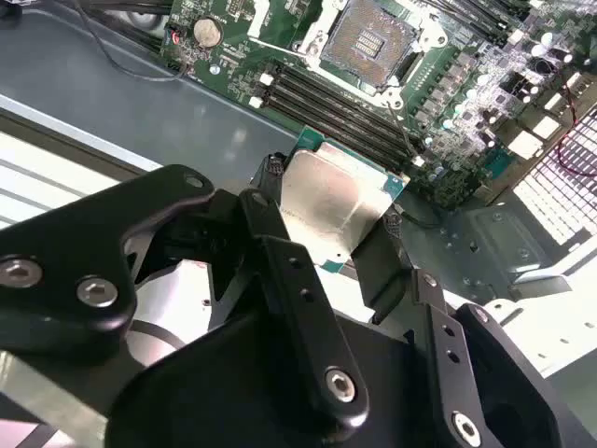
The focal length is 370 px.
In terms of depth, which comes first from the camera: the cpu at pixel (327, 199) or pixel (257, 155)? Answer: The cpu at pixel (327, 199).
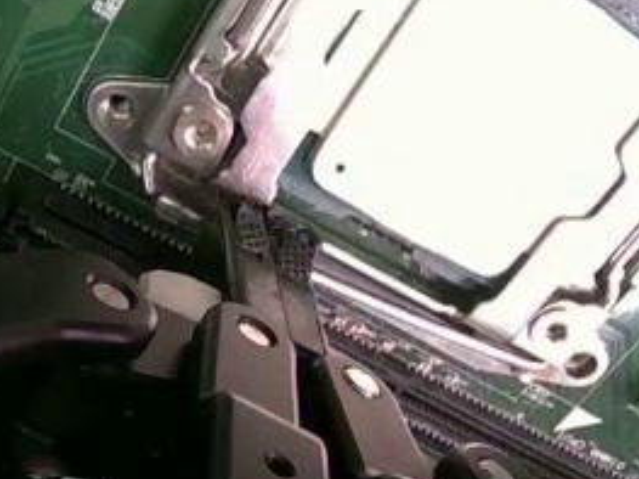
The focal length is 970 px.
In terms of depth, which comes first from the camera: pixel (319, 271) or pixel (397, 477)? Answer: Pixel (397, 477).
